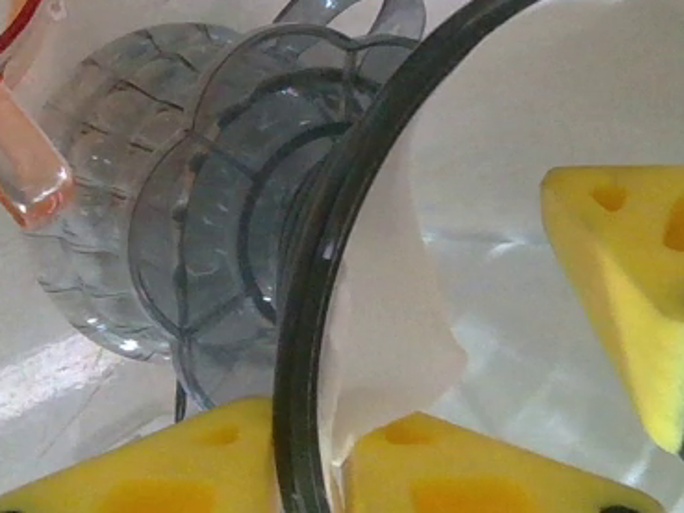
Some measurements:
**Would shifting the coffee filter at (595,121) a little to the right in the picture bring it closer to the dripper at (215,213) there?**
No

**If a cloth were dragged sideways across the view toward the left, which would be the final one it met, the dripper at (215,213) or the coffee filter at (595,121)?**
The dripper

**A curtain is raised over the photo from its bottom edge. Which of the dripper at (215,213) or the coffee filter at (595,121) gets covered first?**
The dripper

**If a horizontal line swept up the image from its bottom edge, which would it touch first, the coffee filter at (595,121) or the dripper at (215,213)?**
The dripper

